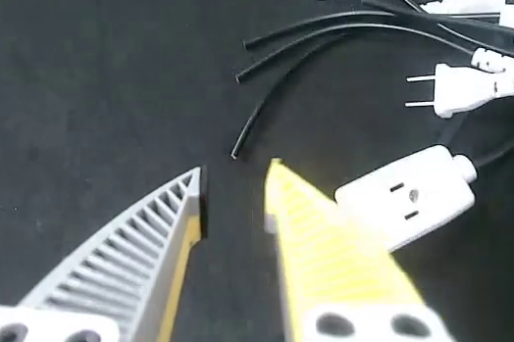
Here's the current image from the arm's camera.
[request] Figure out the length of the socket at [405, 192]. Roughly is fine.
[reply] 46 mm
